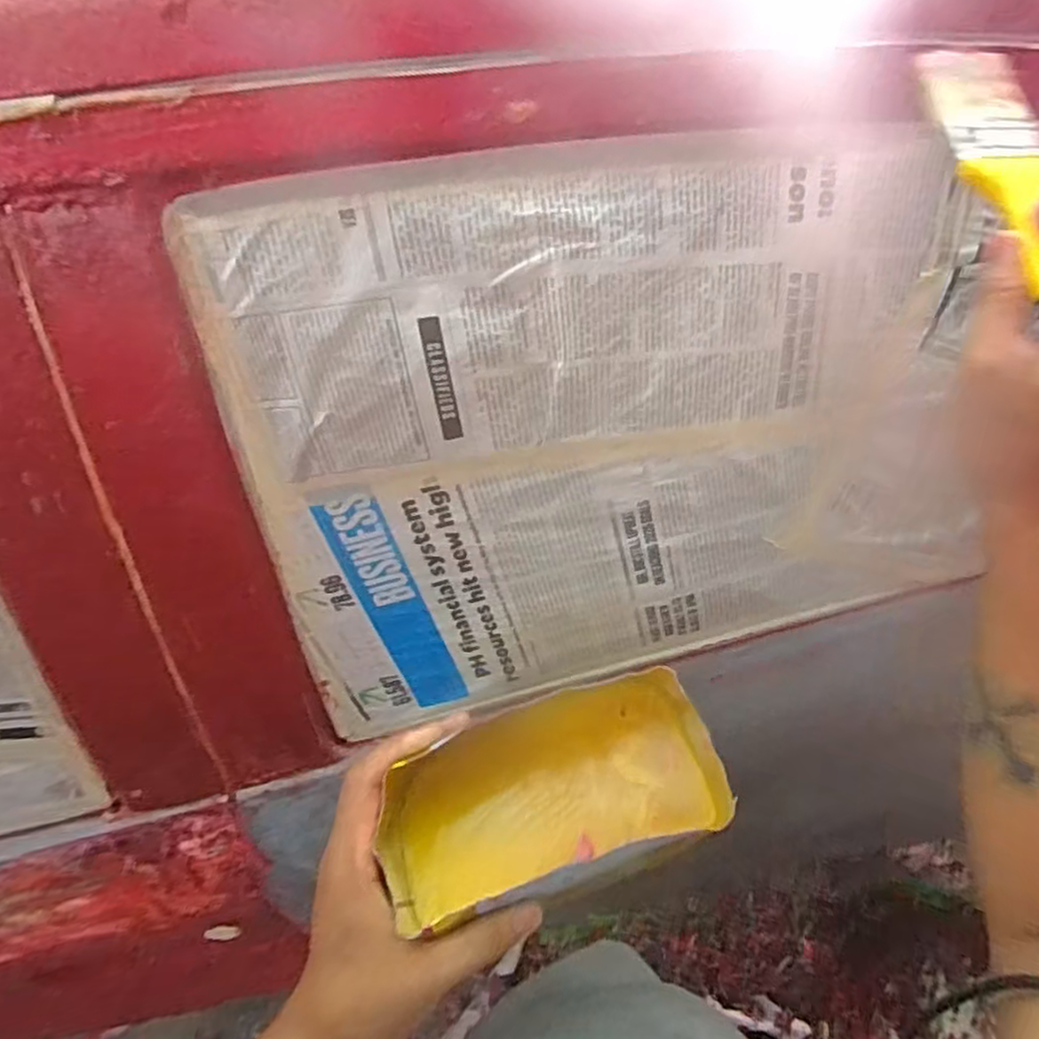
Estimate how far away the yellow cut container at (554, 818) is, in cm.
39.7
